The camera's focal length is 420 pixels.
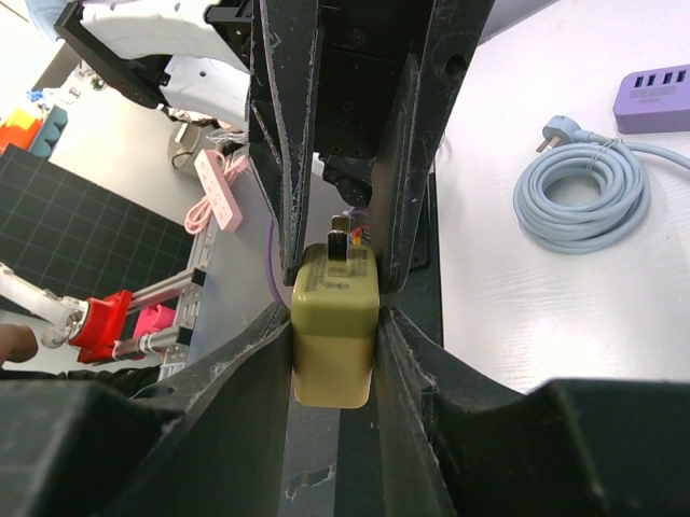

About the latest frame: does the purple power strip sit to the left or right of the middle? right
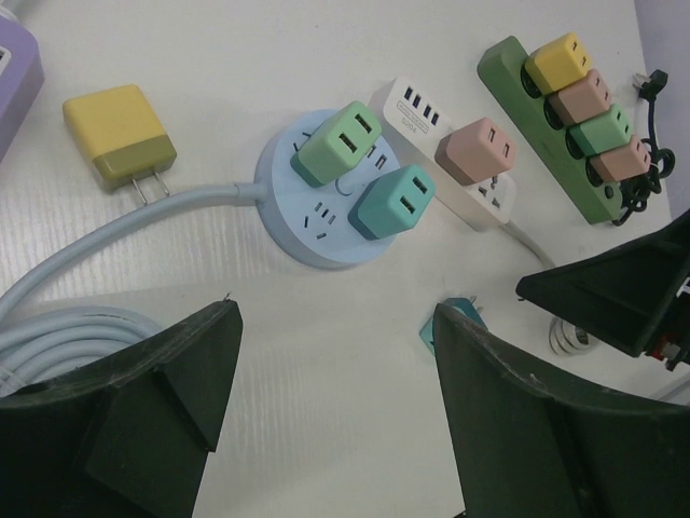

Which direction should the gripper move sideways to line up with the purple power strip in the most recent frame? left
